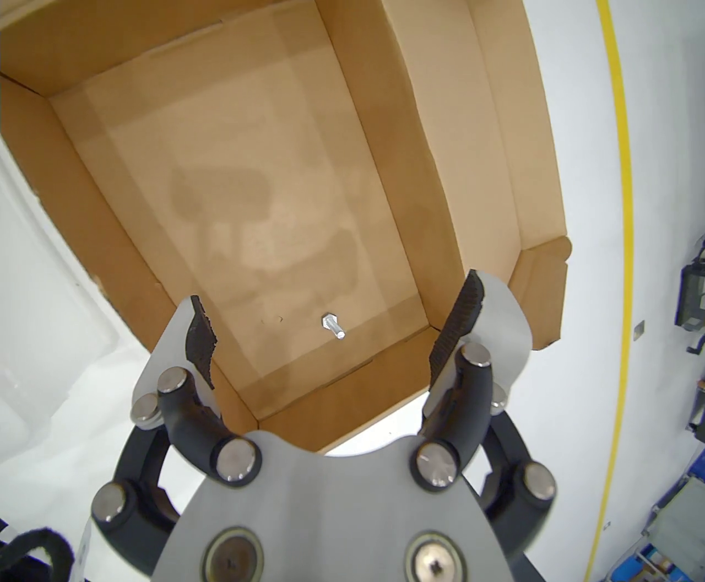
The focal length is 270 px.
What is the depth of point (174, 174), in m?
0.193
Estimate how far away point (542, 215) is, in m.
0.339
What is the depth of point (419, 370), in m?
0.239
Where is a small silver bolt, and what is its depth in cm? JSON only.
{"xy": [329, 320], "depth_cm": 25.0}
